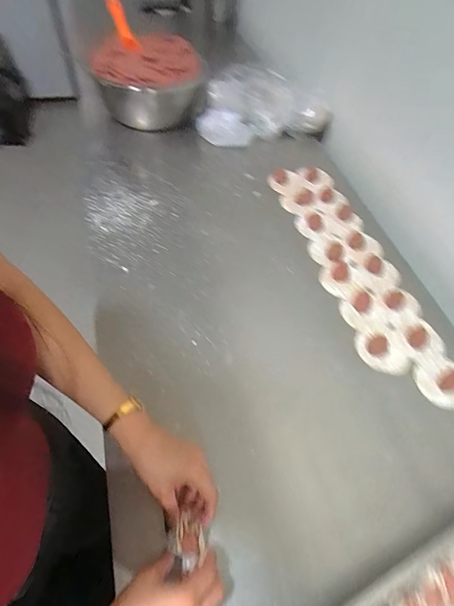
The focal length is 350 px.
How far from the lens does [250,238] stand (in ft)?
2.370

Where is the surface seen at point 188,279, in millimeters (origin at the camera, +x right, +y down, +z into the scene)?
(-72, -43, 645)

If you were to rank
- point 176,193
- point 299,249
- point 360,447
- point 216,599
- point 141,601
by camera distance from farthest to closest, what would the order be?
point 176,193
point 299,249
point 360,447
point 216,599
point 141,601

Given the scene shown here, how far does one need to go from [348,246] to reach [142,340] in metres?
0.443

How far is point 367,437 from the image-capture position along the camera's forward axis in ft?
1.659

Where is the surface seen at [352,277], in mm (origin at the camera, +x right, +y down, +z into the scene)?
(240, -49, 664)

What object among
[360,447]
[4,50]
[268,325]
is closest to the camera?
[360,447]

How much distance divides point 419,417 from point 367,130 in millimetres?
690

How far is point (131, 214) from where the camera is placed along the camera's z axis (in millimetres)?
724

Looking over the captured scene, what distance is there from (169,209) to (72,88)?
195.5 centimetres

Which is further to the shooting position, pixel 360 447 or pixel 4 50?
pixel 4 50

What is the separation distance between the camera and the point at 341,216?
750 mm

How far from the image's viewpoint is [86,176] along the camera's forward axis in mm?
771

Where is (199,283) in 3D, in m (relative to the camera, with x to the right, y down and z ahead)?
(-0.050, -0.035, 0.641)

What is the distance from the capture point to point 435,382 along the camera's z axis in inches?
21.60

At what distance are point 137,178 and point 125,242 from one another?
19.9 cm

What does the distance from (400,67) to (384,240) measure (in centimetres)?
30.2

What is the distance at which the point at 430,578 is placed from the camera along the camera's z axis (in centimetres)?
38.2

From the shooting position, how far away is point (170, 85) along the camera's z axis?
33.09 inches

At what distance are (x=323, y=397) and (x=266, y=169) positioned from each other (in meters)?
0.579

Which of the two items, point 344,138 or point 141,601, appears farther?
point 344,138

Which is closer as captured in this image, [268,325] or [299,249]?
[268,325]

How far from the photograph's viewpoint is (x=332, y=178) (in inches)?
33.07
